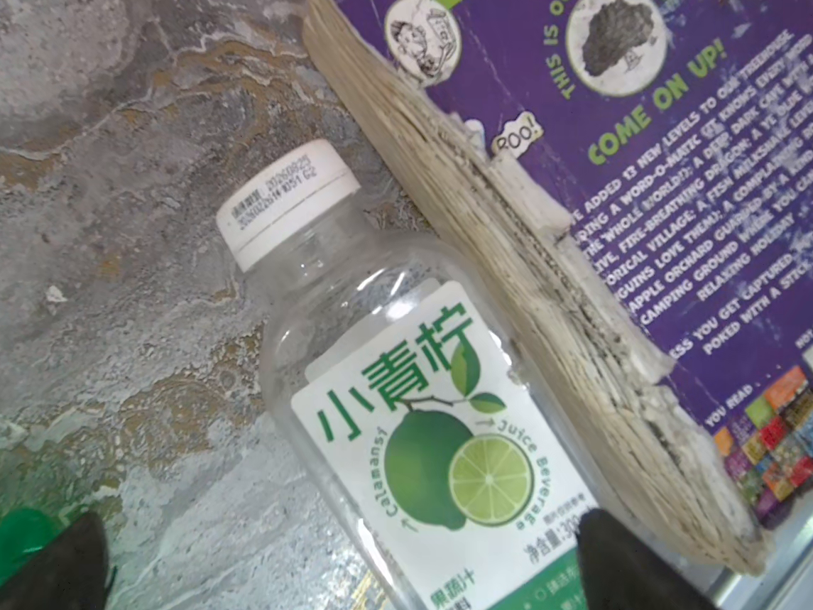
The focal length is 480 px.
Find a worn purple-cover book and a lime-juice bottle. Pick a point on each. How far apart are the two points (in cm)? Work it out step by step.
Worn purple-cover book: at (594, 0), depth ≈ 13.5 cm
Lime-juice bottle: at (428, 432), depth ≈ 12.4 cm
Offset across the image ≈ 12.1 cm
Depth offset = 13.5 - 12.4 = 1.1 cm
Straight-line distance = sqrt(offset across the image^2 + depth offset^2) = sqrt(12.1^2 + 1.1^2) = 12.1 cm
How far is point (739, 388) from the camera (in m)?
0.139
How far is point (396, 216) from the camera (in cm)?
16.3
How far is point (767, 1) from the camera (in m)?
0.140
